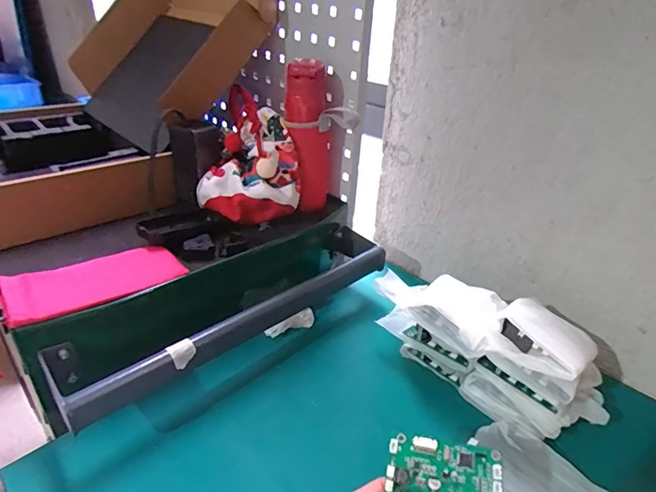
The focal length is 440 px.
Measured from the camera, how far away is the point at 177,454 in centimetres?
46.1

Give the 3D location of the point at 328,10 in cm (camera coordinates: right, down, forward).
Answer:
(0.0, -32.5, 61.0)

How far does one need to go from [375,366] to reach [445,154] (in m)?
0.323

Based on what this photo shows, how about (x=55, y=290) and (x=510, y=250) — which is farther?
(x=510, y=250)

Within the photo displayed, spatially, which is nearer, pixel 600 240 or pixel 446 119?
pixel 600 240

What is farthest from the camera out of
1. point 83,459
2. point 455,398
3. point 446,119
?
point 446,119

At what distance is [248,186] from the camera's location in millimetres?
603

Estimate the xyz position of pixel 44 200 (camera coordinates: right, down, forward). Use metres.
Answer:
(-0.388, -0.063, 0.605)

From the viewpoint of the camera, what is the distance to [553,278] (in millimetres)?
601

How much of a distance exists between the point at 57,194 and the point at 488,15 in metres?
0.606

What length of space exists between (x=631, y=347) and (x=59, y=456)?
0.667 m

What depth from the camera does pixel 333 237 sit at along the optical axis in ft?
2.375

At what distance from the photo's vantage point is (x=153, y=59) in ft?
3.081

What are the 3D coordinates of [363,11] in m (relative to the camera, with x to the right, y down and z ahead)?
(0.046, -0.302, 0.570)

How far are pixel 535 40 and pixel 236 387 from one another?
539 millimetres

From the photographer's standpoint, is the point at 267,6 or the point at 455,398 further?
the point at 267,6

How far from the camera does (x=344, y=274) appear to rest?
0.627 meters

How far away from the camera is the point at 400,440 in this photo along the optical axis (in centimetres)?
39.3

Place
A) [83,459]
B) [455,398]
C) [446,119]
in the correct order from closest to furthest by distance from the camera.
[83,459] < [455,398] < [446,119]

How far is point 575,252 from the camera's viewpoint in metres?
0.568

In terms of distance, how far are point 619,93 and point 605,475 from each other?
424mm

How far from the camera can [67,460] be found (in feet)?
1.474

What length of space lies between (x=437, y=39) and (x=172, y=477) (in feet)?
2.010
